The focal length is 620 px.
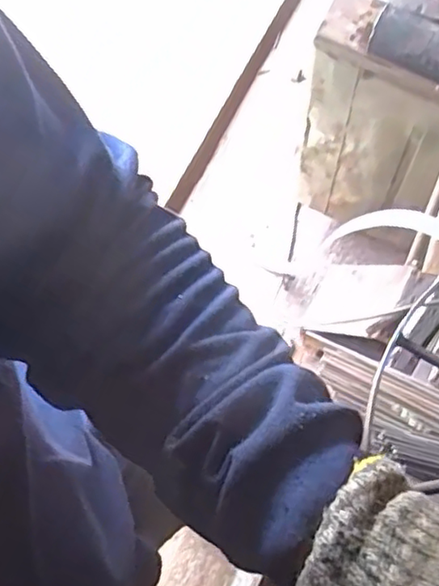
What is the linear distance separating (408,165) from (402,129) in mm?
80

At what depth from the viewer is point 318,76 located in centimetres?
103.3

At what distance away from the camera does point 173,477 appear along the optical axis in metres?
0.253

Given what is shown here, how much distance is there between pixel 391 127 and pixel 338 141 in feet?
0.386

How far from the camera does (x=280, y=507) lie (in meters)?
0.207

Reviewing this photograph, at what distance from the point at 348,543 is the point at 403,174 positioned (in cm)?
99.5

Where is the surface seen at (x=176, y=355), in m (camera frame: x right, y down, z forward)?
(-0.017, 0.026, 0.257)

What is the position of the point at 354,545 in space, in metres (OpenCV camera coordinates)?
(0.043, 0.080, 0.188)

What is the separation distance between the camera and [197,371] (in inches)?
9.99

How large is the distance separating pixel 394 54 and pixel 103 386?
0.991 ft

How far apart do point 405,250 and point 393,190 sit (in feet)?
0.573

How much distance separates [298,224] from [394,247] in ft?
0.810

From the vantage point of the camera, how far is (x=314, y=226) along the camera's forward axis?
1.407 metres

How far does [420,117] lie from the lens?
96.3 cm

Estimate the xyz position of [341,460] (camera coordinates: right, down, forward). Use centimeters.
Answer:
(4.4, 6.0, 21.6)

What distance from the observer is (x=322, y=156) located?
1175 millimetres

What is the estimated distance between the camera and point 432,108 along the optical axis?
0.930 metres

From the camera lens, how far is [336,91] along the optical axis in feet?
3.349
